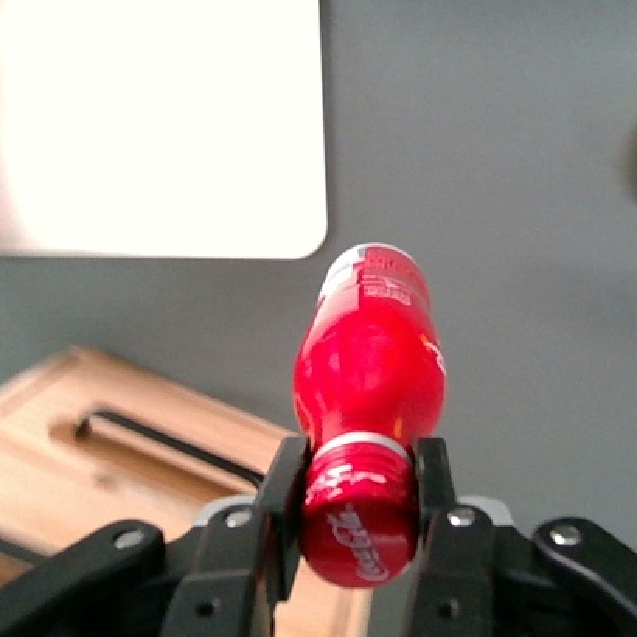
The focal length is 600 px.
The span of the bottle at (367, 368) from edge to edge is 0.041 meters.
